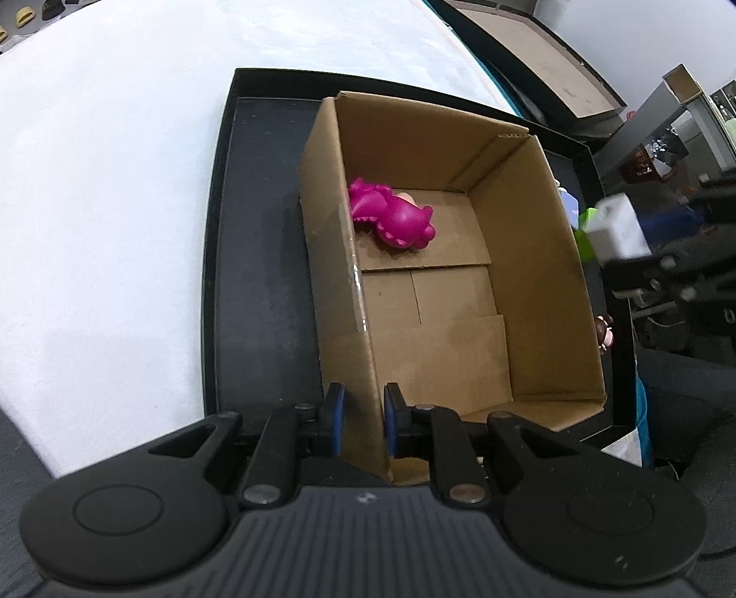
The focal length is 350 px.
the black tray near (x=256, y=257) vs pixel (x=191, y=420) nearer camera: Pixel (x=191, y=420).
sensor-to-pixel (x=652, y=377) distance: 368 millimetres.
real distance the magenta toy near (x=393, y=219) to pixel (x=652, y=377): 443 millimetres.
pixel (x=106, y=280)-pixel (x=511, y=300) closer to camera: Pixel (x=106, y=280).
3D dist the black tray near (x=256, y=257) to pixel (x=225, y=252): 23 millimetres.
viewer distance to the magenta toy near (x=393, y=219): 227 millimetres.
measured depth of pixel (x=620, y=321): 338 millimetres.
